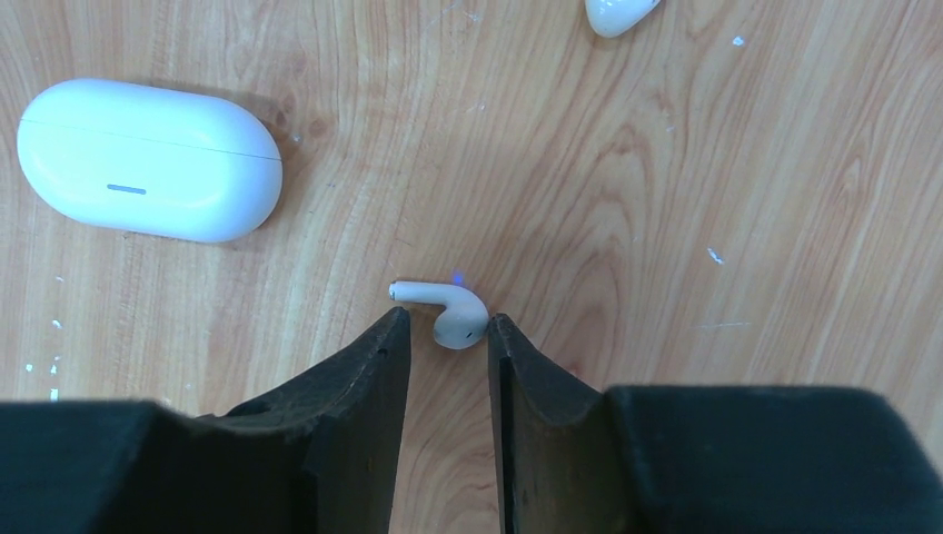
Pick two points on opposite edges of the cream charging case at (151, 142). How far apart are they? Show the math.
Physical size ~ 3.9 cm
Opposite edges: (138, 232), (160, 89)
Size in the image = sqrt((160 - 138)**2 + (232 - 89)**2) = 145 px
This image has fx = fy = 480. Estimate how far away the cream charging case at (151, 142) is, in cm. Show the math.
Distance from the camera = focal length * physical size / size in the image = 480 * 3.9 / 145 = 12.9 cm
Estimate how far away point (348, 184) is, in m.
0.146
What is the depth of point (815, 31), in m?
0.140
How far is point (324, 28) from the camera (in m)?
0.139
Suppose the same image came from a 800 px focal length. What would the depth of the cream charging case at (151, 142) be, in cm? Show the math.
Distance from the camera = focal length * physical size / size in the image = 800 * 3.9 / 145 = 21.5 cm
